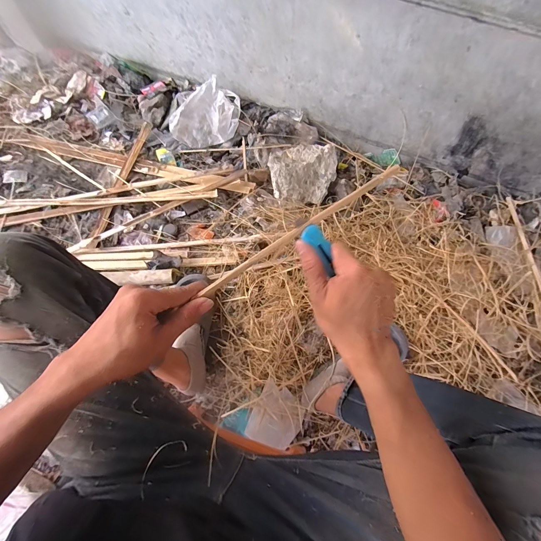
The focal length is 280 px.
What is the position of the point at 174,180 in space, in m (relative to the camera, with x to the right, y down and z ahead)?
(-0.322, -0.300, 0.949)

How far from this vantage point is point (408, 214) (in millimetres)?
925

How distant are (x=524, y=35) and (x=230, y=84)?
817mm

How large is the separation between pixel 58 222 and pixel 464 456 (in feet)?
3.667

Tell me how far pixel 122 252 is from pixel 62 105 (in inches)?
26.94

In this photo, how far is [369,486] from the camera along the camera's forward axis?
0.360 m

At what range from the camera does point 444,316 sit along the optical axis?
0.800 metres

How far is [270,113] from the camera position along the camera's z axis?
101.9 cm

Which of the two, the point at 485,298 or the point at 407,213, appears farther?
the point at 407,213

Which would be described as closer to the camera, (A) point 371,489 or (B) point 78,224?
(A) point 371,489

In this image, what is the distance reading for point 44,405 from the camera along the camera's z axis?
0.251 meters

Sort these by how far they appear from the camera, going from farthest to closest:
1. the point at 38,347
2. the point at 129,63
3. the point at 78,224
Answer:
1. the point at 129,63
2. the point at 78,224
3. the point at 38,347

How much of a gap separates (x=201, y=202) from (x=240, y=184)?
0.144m

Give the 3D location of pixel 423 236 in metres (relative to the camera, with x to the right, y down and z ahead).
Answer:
(0.492, -0.108, 0.916)

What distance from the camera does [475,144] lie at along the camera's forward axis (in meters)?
0.864

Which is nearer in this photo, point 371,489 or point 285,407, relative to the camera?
point 371,489

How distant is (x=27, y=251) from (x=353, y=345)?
41.6cm

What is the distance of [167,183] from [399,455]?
0.948 meters

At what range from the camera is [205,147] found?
3.375 feet

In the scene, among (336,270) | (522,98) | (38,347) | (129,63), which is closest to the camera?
(336,270)

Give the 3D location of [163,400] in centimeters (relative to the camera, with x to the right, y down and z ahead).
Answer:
(-15.7, 19.2, 41.8)

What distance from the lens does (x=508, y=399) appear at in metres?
0.727

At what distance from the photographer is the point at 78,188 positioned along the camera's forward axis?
954 mm
